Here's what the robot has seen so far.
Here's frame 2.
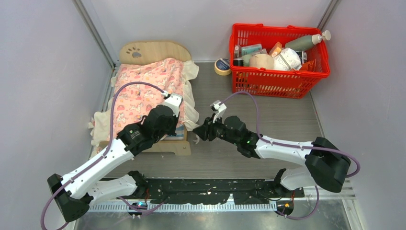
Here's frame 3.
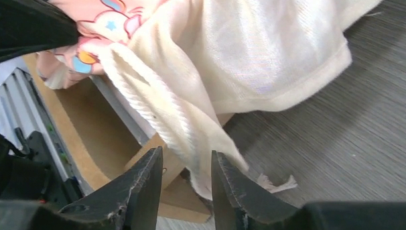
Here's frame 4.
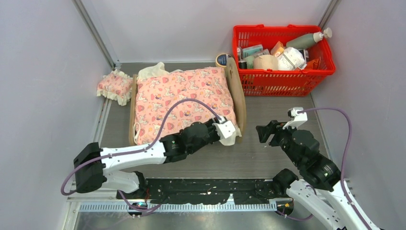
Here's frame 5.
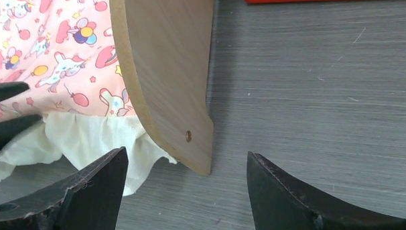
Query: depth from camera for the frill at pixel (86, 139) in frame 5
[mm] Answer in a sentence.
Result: The frill at pixel (86, 139) in frame 5 sits about 294 millimeters away.
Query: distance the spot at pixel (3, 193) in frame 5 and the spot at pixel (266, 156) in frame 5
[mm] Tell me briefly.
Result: Roughly 437 millimeters.
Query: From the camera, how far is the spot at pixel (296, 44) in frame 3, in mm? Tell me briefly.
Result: Estimated at 160 millimeters.
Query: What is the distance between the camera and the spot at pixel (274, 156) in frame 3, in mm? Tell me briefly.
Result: Around 285 millimeters.
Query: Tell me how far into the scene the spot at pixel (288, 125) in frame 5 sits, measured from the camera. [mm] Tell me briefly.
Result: Approximately 381 millimeters.
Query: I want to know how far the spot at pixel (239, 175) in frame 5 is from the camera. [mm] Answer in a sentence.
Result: I'd say 374 millimeters.
